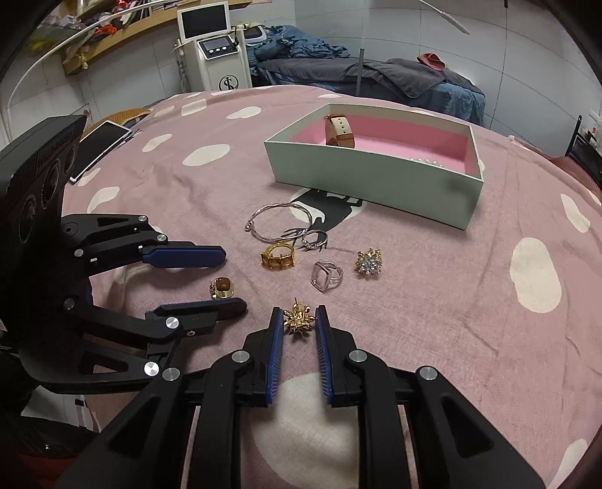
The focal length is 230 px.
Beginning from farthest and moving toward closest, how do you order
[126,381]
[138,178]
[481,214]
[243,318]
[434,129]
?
[138,178] > [434,129] > [481,214] > [243,318] > [126,381]

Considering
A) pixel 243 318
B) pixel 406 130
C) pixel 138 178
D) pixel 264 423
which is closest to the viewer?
pixel 264 423

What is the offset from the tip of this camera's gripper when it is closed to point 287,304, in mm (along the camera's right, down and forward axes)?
(-9, -5, 8)

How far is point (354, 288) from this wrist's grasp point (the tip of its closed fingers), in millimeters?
37

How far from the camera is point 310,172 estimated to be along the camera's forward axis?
0.207 meters

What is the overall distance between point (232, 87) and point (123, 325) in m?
1.588

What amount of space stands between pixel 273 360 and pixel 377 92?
0.957 metres

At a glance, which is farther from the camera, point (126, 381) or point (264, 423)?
point (264, 423)

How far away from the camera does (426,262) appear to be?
143 mm

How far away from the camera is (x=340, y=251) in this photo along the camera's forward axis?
161 mm

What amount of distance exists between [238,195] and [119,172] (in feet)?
0.969

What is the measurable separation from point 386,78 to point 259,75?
1309 millimetres

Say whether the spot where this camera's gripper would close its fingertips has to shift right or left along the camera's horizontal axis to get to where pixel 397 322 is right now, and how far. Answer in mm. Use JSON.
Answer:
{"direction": "right", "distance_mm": 53}

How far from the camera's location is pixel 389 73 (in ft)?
2.016

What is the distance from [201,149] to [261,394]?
34.6 cm

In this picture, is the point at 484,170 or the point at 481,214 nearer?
the point at 481,214

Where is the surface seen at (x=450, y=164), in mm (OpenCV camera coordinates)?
(180, -107, 220)

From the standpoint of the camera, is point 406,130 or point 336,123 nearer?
point 336,123

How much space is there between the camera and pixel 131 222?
5.27 inches

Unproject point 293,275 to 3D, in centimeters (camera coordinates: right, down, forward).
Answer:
(-0.5, 1.4, 15.4)

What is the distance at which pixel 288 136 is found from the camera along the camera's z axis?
0.233m

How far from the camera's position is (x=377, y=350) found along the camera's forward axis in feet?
0.359

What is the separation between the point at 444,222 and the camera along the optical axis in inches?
6.42

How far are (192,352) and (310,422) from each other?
7.9 centimetres

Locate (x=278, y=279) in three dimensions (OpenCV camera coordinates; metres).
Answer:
(-0.015, 0.017, 0.153)

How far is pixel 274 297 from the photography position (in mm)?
143

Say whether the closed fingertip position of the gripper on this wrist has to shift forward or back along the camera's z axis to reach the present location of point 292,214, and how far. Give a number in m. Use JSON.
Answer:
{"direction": "forward", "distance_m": 0.070}
